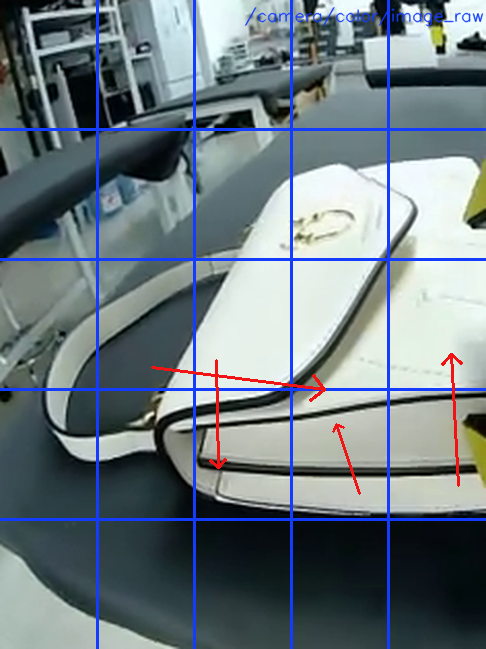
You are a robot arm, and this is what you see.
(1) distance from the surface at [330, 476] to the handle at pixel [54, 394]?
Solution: 16.5 cm
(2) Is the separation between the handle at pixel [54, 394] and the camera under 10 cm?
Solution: no
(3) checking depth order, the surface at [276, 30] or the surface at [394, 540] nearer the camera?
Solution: the surface at [394, 540]
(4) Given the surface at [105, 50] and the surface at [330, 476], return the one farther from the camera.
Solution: the surface at [105, 50]
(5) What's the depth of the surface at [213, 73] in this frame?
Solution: 476.6 cm
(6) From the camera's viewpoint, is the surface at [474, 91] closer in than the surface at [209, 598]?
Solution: no
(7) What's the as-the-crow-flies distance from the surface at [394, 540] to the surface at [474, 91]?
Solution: 103.4 cm
